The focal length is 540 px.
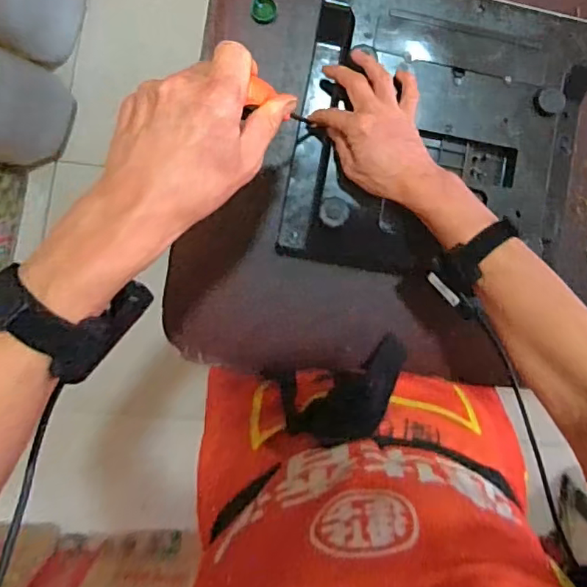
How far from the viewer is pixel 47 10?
1213 mm

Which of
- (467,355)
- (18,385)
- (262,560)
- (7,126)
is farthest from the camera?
(7,126)

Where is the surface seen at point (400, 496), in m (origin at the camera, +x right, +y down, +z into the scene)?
(0.079, 0.133, 0.407)

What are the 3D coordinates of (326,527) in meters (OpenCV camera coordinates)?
(0.027, 0.139, 0.384)

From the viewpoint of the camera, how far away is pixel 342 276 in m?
0.684

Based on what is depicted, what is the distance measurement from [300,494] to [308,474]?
0.81 inches

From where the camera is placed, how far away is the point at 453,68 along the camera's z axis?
21.34 inches

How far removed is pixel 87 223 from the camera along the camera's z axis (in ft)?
1.096

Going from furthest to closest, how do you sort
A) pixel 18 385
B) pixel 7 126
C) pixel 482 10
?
pixel 7 126 → pixel 482 10 → pixel 18 385

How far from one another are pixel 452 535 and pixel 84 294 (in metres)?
0.267

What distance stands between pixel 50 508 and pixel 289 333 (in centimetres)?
104.7

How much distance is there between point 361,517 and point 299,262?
0.347 metres

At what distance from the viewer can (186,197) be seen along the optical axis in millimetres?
339

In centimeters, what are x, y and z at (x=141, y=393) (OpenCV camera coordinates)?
(-36.1, 22.1, 156.5)

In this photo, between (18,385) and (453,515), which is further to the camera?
(453,515)

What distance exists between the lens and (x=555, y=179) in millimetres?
575

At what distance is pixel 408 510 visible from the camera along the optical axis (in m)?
0.392

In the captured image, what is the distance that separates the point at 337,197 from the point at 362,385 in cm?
19.3

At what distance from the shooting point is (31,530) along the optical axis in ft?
4.896

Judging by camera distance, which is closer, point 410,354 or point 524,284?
point 524,284

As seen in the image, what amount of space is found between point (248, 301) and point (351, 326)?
0.131 m

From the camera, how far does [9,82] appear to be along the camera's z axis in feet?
3.918

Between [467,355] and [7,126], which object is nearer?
[467,355]
